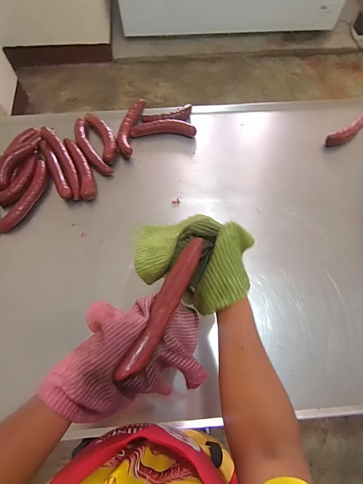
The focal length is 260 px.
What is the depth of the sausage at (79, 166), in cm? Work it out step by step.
Endpoints: (69, 138), (88, 201)
True size ≈ 22.9 cm
Apparent size = √((88 - 69)² + (201 - 138)²) = 66 px
Distance = focal length × true size / apparent size = 260 × 22.9 / 66 = 90.2 cm
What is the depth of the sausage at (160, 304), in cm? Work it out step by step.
Endpoints: (201, 238), (123, 382)
True size ≈ 27.3 cm
Apparent size = √((201 - 123)² + (382 - 238)²) = 164 px
Distance = focal length × true size / apparent size = 260 × 27.3 / 164 = 43.3 cm
